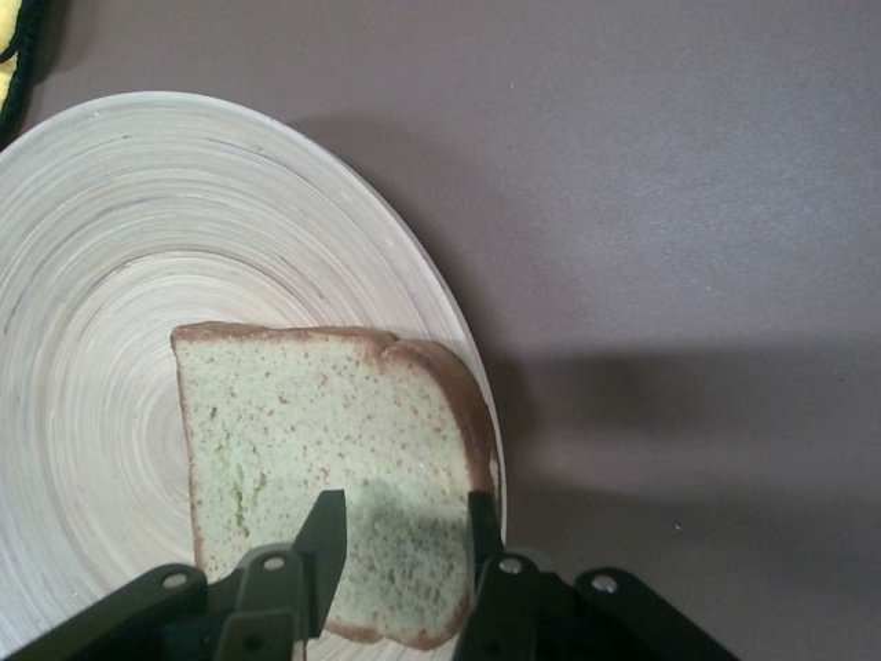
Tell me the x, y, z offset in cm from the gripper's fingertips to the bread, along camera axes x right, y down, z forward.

(-4.1, -3.1, 2.5)

